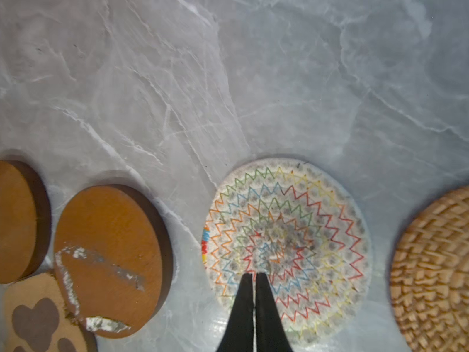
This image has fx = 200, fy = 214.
Right now, the tan rattan coaster at <468, 270> is 10 cm from the gripper tips.
Right now, the scuffed brown coaster at <112, 254> is 12 cm from the gripper tips.
